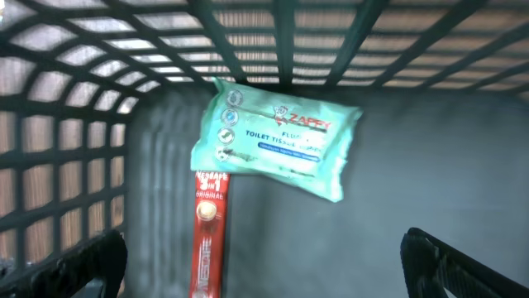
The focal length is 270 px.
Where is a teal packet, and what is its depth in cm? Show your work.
Position in the image: (274, 135)
Edges: (201, 122), (347, 154)
Size in pixels = sqrt((347 - 201)^2 + (154 - 122)^2) = 149 px
Actual size: about 12.1 cm
Distance from the camera = focal length * actual size / size in pixels = 270 * 12.1 / 149 = 21.9 cm
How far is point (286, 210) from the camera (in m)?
0.241
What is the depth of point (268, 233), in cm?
24.3
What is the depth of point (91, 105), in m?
0.197
